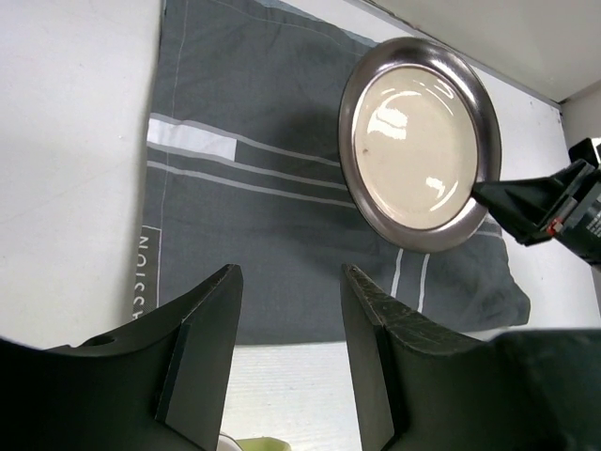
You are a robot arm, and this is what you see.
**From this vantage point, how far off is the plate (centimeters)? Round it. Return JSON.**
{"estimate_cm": 40}

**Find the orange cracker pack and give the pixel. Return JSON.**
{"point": null}

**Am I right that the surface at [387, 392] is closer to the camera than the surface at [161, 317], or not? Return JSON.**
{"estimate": true}

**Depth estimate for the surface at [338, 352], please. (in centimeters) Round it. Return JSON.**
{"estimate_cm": 40}

